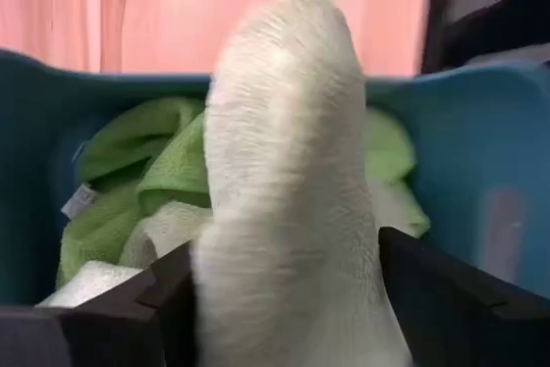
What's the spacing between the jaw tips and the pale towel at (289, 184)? 0.040 meters
